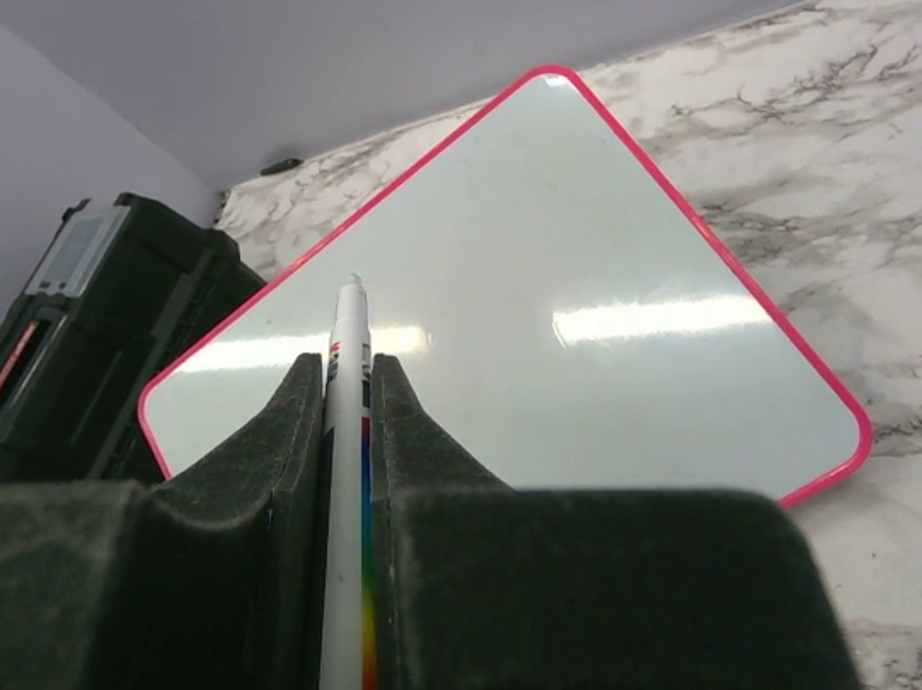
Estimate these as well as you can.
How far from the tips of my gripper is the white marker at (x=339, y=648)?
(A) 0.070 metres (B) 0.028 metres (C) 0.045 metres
(A) 0.070 metres
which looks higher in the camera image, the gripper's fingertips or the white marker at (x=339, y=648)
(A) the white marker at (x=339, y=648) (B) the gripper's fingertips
(B) the gripper's fingertips
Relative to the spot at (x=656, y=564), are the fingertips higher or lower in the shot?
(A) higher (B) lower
(A) higher
